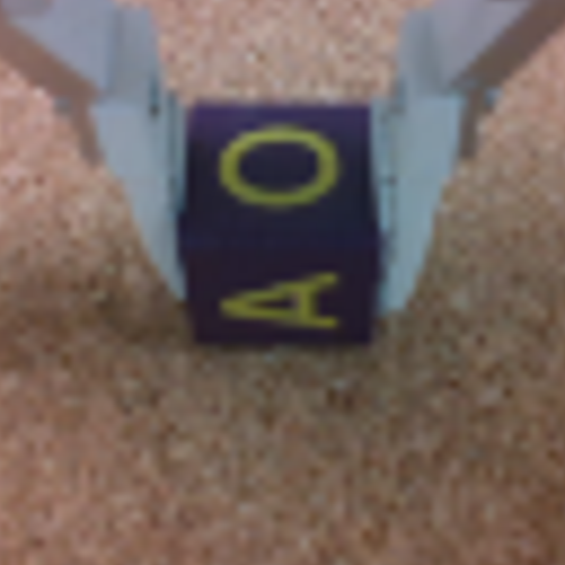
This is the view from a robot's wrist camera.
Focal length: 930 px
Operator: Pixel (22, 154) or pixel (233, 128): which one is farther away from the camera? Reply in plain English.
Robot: Of pixel (22, 154) and pixel (233, 128), the one sitting further away is pixel (22, 154).
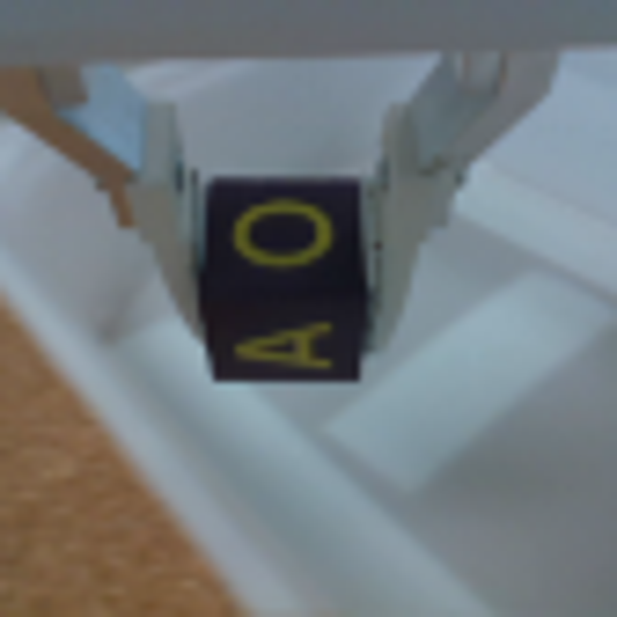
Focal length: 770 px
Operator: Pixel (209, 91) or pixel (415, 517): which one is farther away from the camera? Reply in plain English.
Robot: Of pixel (209, 91) and pixel (415, 517), the one sitting further away is pixel (209, 91).
